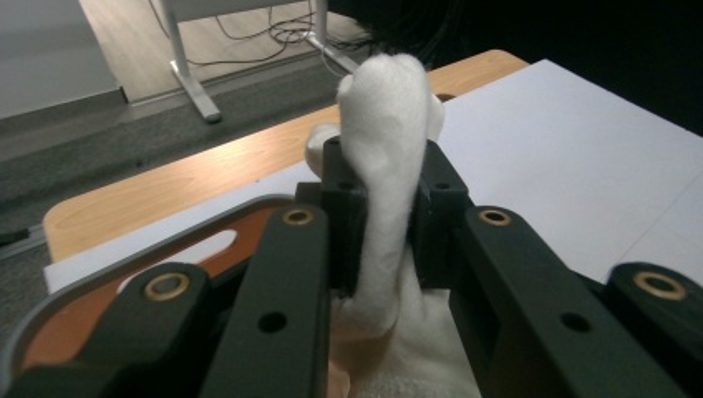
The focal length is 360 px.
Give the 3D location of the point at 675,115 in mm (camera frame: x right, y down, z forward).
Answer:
(875, -223, 956)

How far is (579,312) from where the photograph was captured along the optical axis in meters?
0.055

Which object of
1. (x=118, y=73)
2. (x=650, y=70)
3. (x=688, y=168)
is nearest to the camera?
(x=688, y=168)

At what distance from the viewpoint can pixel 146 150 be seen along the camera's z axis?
1.303 metres

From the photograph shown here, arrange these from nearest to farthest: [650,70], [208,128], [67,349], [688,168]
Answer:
[67,349]
[688,168]
[650,70]
[208,128]

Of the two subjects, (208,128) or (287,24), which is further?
(287,24)

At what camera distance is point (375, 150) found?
8.9 cm

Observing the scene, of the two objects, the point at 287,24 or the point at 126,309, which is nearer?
the point at 126,309

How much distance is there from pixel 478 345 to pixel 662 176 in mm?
547

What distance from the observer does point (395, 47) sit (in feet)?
5.990

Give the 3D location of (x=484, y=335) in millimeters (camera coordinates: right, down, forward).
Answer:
(28, 29, 75)

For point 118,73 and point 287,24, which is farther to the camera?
point 287,24

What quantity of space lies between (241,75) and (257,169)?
4.708ft

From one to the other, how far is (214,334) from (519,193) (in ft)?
1.369

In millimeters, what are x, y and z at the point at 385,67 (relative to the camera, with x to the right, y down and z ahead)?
(9, -32, 87)

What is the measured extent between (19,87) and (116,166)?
1.320 ft

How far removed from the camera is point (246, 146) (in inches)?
18.20

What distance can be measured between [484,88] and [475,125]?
11.0cm

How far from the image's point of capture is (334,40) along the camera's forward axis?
200.6cm

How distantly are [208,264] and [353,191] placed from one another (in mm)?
214

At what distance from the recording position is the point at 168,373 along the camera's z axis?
2.00 inches

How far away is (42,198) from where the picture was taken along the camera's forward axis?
112.0 centimetres

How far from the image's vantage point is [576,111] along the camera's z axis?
55.2 centimetres
